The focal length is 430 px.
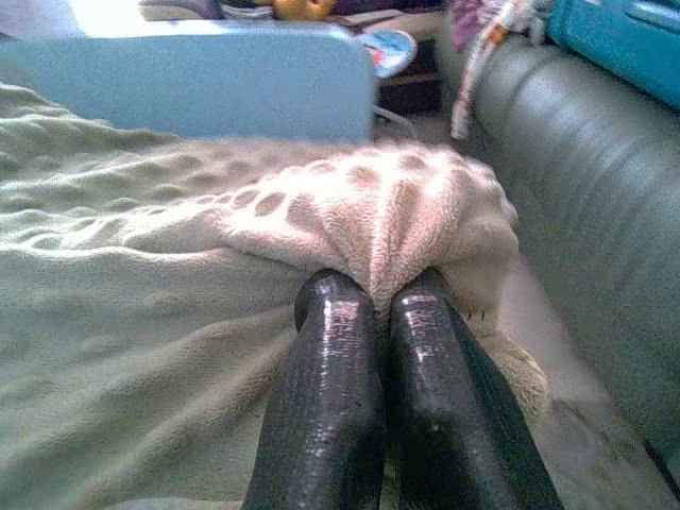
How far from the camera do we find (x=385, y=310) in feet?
0.26

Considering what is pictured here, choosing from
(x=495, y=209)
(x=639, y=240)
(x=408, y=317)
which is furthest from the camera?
(x=639, y=240)

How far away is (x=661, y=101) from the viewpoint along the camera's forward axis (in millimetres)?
589

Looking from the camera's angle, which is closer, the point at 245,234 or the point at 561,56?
the point at 245,234

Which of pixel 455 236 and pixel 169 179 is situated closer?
pixel 455 236

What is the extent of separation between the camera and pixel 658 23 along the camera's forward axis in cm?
57.6

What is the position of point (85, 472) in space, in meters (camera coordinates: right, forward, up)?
(-0.055, 0.092, -0.049)

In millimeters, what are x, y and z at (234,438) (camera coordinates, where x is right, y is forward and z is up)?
(-25, 98, -44)

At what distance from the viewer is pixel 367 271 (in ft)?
0.28

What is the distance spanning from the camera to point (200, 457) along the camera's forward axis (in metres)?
0.10

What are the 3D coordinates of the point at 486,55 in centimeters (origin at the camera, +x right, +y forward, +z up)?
(32.2, 98.7, 42.1)

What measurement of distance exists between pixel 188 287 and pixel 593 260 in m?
0.64

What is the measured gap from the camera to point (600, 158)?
1.965 feet

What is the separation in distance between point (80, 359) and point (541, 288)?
98.4cm

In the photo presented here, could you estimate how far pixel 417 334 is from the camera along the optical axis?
0.226ft

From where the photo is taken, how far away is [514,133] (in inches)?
32.99

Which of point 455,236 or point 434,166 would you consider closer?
point 455,236

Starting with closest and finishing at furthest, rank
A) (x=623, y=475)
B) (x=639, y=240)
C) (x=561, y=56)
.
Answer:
(x=639, y=240)
(x=623, y=475)
(x=561, y=56)

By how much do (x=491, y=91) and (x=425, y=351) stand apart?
0.99m

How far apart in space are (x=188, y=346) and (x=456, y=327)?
69 millimetres

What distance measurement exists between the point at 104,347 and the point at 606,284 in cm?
63.9

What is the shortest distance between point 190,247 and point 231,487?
5.9 centimetres

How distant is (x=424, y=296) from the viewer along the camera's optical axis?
76 millimetres
